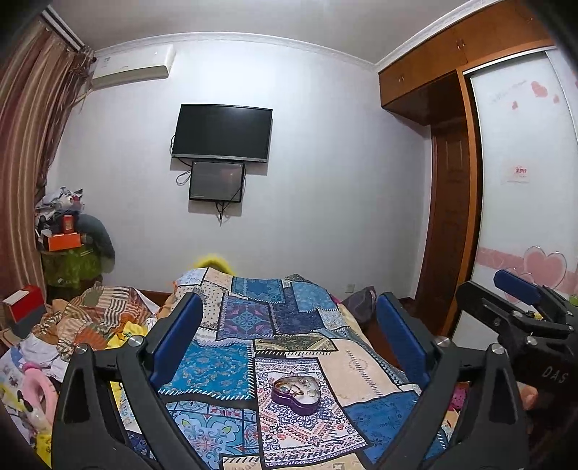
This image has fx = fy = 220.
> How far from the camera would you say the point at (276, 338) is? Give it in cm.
Roughly 67.6cm
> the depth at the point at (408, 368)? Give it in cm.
Roughly 7.9cm
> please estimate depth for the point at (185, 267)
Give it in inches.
Roughly 62.9in
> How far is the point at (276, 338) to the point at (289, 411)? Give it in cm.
Roughly 35.0cm
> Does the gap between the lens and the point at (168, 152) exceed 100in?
No
